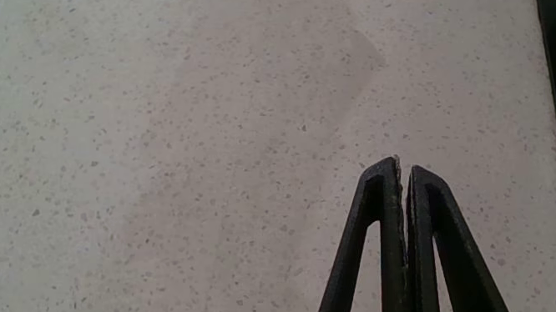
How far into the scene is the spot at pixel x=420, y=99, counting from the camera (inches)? 14.0 in.
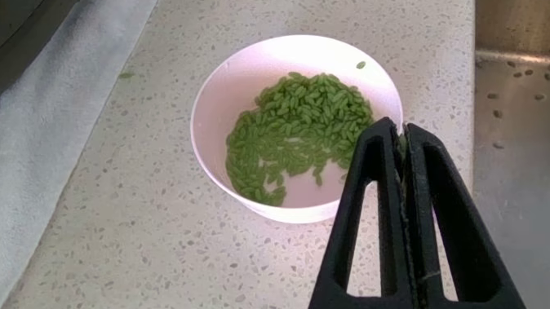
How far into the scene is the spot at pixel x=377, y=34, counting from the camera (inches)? 15.4 in.
